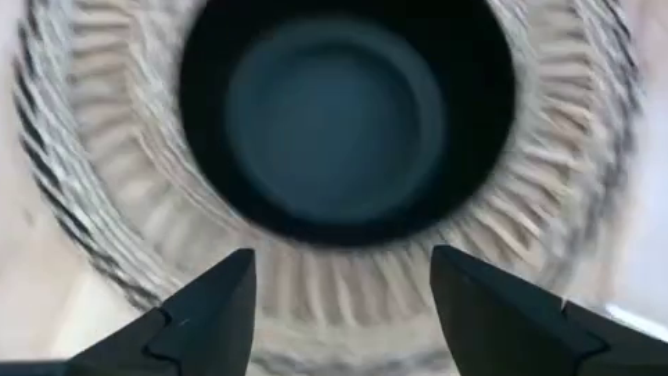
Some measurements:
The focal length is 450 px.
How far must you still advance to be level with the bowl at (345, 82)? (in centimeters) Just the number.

17.2

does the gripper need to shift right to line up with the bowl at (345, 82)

Yes

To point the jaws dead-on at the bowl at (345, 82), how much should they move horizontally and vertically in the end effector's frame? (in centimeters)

right: 1.7, up: 2.1

